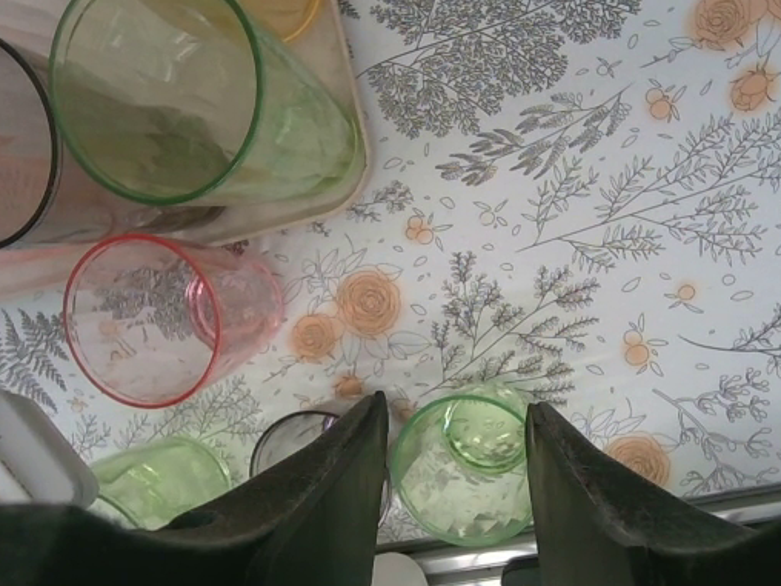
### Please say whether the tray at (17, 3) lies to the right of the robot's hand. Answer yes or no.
no

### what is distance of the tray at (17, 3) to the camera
Approximately 14.3 inches.

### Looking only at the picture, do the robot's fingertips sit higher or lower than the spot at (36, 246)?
Lower.

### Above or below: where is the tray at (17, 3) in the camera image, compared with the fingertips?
Above.

